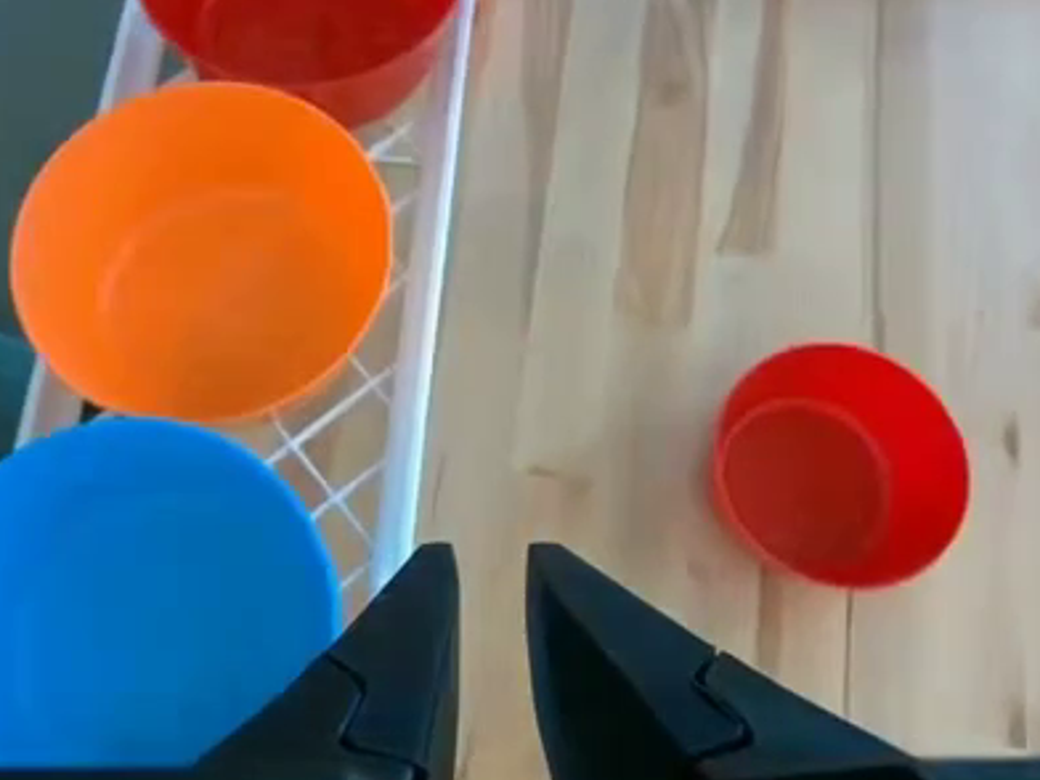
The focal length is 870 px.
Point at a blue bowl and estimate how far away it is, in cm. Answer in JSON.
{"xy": [118, 616], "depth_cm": 27.3}
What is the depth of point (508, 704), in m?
0.416
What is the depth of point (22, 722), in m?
0.259
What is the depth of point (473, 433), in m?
0.453
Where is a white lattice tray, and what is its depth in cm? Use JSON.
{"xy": [340, 447], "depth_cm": 45.1}
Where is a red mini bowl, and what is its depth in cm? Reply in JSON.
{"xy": [842, 460], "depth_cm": 44.6}
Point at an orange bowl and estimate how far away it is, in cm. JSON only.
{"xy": [200, 266], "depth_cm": 30.3}
